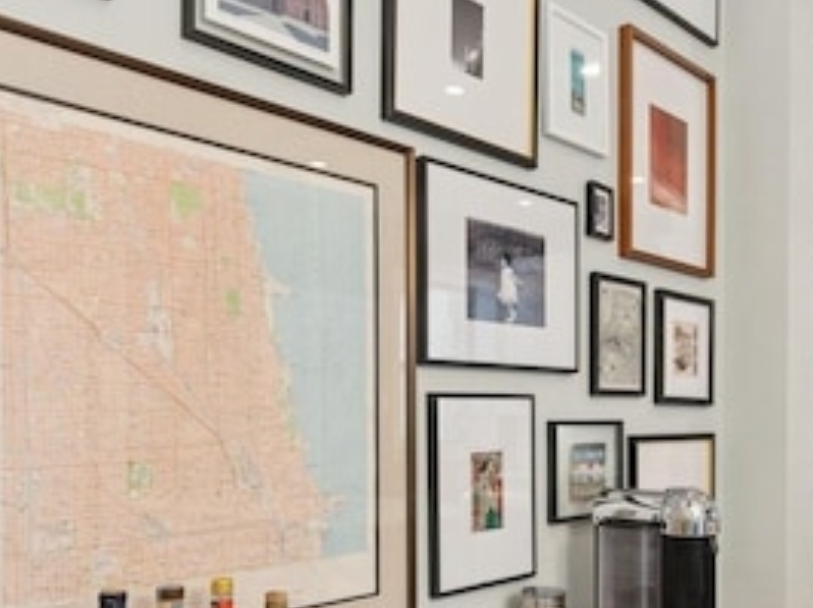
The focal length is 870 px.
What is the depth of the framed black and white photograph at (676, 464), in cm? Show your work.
Edges: (627, 464), (715, 464)
Physical span ≈ 22.3 cm
Span in pixels = 715 − 627 = 88 px
Distance from the camera = focal length × physical span ÷ span in pixels = 870 × 22.3 ÷ 88 = 220.5 cm
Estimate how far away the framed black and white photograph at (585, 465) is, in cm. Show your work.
Edges: (583, 420), (583, 520)
Physical span ≈ 22.4 cm
Span in pixels = 520 − 420 = 100 px
Distance from the camera = focal length × physical span ÷ span in pixels = 870 × 22.4 ÷ 100 = 194.9 cm
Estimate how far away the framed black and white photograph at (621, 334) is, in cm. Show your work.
Edges: (617, 275), (617, 396)
Physical span ≈ 28.3 cm
Span in pixels = 396 − 275 = 121 px
Distance from the camera = focal length × physical span ÷ span in pixels = 870 × 28.3 ÷ 121 = 203.5 cm
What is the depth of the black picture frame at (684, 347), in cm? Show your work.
Edges: (684, 294), (684, 405)
Physical span ≈ 28.8 cm
Span in pixels = 405 − 294 = 111 px
Distance from the camera = focal length × physical span ÷ span in pixels = 870 × 28.8 ÷ 111 = 225.7 cm
